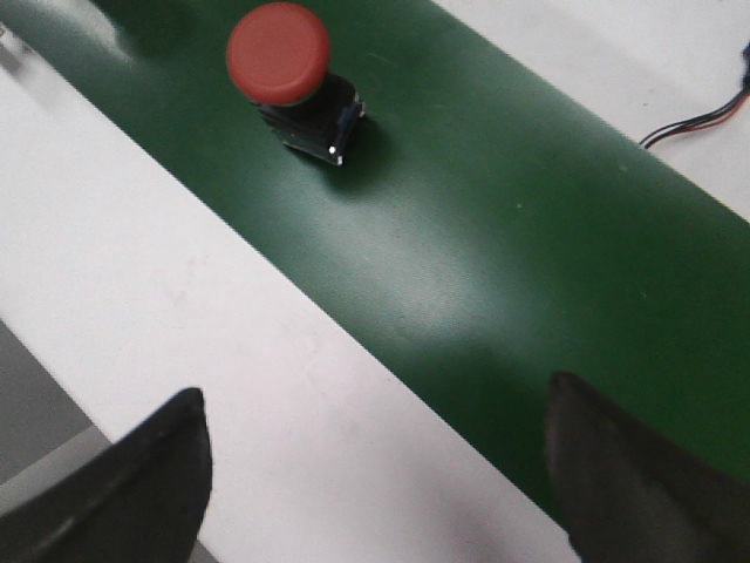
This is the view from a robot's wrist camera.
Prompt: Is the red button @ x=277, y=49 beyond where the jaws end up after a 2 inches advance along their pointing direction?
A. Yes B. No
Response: A.

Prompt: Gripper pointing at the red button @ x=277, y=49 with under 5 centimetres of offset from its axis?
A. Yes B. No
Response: B.

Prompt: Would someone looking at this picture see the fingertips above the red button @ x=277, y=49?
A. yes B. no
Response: B.

